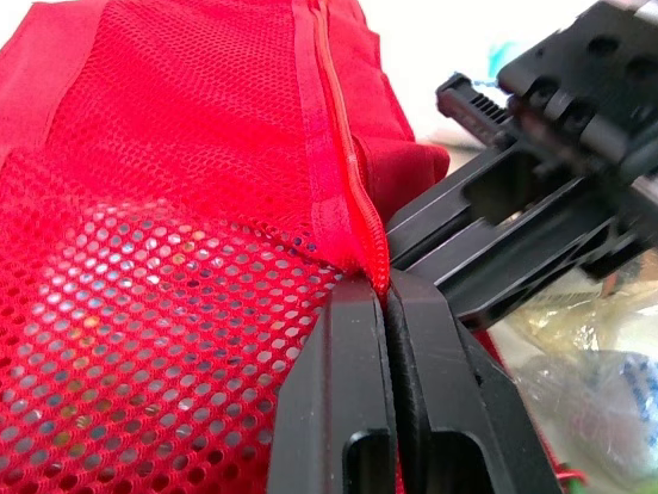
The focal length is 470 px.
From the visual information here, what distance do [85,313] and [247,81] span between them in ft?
0.29

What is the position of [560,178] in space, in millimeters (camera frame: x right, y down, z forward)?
(51, -15, 101)

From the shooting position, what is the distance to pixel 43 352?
0.10 metres

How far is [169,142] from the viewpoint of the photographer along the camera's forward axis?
138mm

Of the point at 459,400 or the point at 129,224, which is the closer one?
the point at 459,400

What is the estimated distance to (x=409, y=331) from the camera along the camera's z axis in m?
0.07

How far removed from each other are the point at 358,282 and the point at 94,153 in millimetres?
95

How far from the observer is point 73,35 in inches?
6.65

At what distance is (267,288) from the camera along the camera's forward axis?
105mm

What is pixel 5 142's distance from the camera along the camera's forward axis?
14.1 centimetres

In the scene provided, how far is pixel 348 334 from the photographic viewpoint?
0.221ft

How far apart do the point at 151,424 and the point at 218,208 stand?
0.178 feet

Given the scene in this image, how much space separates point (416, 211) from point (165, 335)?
64mm

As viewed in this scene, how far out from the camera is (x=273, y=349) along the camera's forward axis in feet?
0.32

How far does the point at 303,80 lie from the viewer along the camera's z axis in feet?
0.51

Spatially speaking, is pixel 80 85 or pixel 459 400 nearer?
pixel 459 400

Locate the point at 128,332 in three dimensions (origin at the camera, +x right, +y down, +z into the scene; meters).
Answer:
(-0.044, 0.019, 0.103)

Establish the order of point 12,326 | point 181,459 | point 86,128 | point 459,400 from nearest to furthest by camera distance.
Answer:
point 459,400 < point 181,459 < point 12,326 < point 86,128

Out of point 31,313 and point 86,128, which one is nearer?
point 31,313

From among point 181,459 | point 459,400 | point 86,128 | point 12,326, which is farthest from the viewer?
point 86,128

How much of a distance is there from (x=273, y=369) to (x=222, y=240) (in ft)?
0.12

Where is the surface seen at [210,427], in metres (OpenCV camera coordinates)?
(-0.022, 0.034, 0.087)
